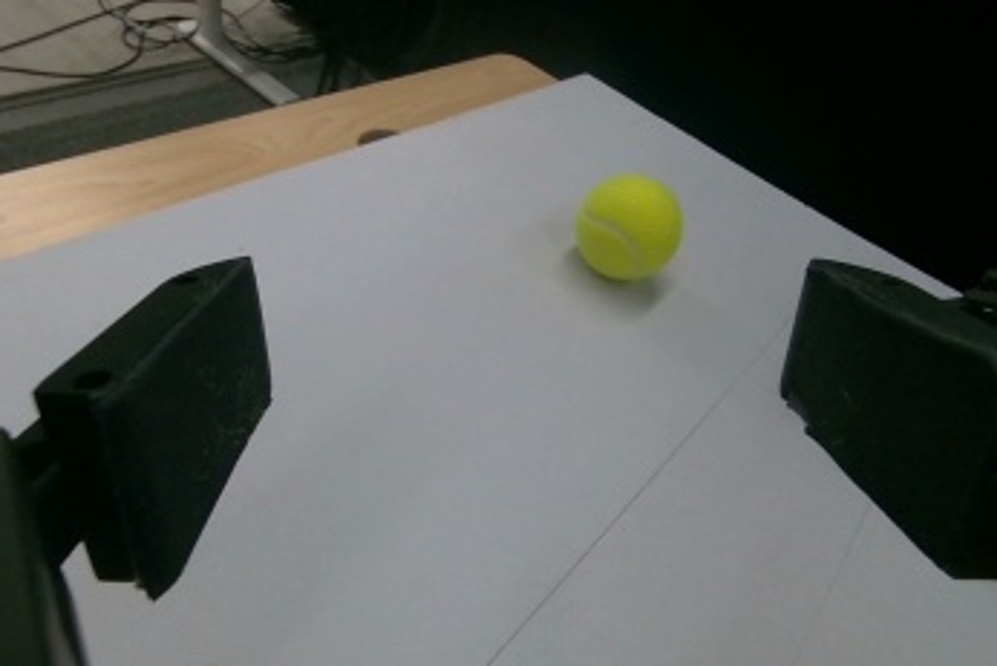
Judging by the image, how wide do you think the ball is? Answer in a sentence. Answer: Width-wise, the ball comes in at 64 mm.
